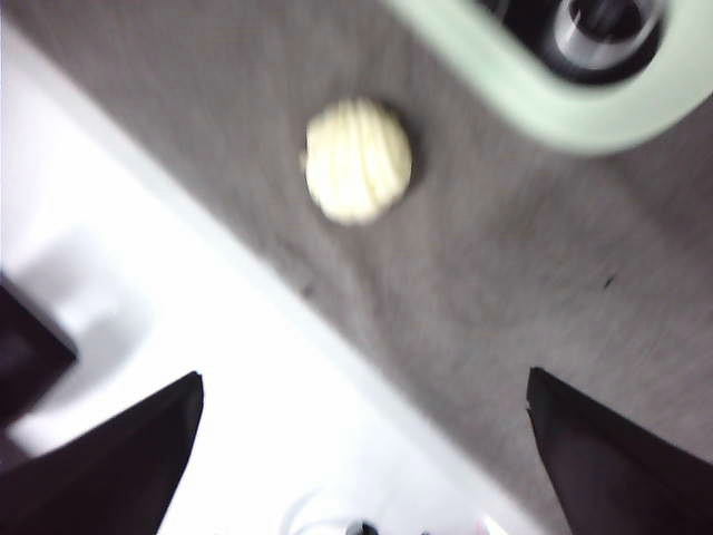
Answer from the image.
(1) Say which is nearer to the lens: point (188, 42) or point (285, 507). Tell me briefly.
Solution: Going with point (188, 42).
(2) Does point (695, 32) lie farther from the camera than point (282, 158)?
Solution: No.
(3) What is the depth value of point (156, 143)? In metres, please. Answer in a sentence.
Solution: It's 0.278 m away.
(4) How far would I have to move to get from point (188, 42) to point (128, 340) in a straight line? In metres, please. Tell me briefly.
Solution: ~0.175 m
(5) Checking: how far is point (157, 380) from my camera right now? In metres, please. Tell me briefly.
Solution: Maybe 0.308 m.
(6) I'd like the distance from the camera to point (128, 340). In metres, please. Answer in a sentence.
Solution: Its depth is about 0.305 m.
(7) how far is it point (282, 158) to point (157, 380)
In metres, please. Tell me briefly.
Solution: Straight line: 0.157 m.
